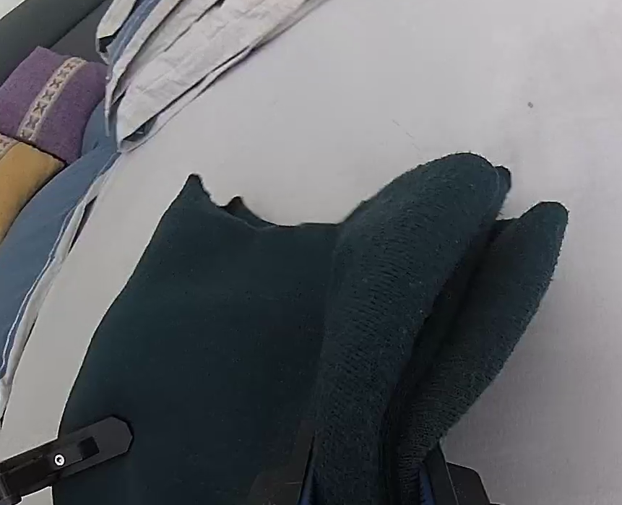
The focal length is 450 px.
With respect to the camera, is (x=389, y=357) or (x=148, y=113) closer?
(x=389, y=357)

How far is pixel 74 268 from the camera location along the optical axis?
0.733 m

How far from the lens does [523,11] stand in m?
0.324

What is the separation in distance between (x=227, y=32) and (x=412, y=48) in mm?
490

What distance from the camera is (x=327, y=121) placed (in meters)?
0.395

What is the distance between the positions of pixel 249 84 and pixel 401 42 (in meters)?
0.286

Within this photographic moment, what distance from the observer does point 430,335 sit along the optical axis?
10.4 centimetres

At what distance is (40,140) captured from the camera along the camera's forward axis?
1.186 m

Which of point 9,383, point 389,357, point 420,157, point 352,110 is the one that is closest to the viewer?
point 389,357

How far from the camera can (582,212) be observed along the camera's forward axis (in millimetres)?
187

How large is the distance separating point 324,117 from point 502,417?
32.0cm

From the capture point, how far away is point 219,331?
0.708 ft

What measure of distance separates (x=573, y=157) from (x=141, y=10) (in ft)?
3.107

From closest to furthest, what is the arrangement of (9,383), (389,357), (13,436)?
(389,357)
(13,436)
(9,383)

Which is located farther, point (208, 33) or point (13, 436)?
point (208, 33)

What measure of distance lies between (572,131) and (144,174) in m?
0.662

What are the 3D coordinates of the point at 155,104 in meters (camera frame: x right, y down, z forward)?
(-0.328, -0.315, 0.867)

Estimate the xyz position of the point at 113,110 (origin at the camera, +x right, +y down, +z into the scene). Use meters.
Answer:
(-0.473, -0.346, 0.958)

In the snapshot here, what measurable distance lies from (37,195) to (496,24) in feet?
3.786

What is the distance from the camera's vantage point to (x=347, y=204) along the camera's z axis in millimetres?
301

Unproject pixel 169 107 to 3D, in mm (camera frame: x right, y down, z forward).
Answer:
(-296, -305, 866)

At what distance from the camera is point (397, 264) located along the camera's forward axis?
0.107 metres

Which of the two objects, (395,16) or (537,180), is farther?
(395,16)
